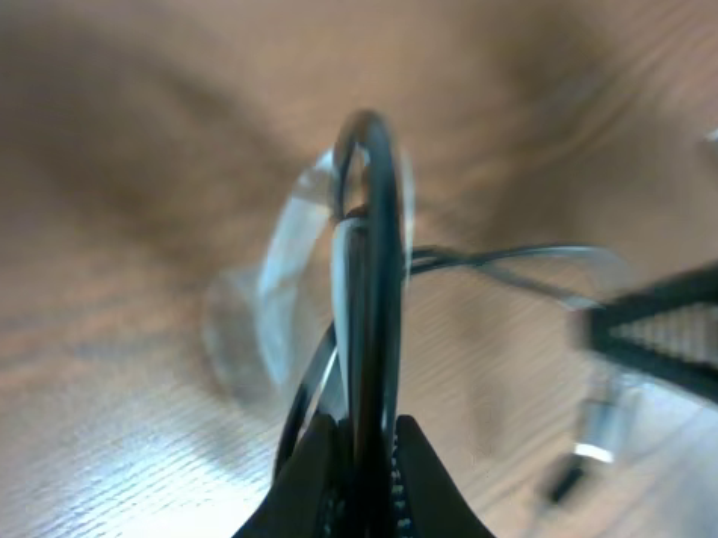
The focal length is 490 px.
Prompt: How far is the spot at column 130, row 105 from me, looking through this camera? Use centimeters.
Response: 22.2 cm

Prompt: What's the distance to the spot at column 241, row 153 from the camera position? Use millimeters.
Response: 243 mm

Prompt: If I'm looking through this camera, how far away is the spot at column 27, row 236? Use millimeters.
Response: 199 mm

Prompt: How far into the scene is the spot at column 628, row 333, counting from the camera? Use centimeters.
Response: 22.2 cm

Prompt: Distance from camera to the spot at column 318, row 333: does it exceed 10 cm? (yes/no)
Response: yes

